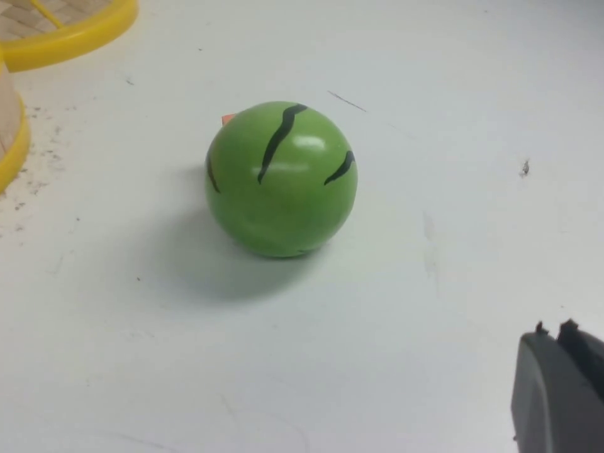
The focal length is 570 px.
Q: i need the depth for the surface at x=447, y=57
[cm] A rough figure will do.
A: About 47 centimeters
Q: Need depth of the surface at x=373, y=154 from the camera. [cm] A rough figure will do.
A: About 37 centimeters
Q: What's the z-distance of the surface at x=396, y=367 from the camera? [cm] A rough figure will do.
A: About 25 centimeters
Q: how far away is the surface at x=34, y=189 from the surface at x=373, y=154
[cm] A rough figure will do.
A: About 21 centimeters
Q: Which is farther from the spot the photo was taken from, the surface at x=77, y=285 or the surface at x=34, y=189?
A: The surface at x=34, y=189
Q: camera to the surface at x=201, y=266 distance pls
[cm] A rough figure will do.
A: About 30 centimeters
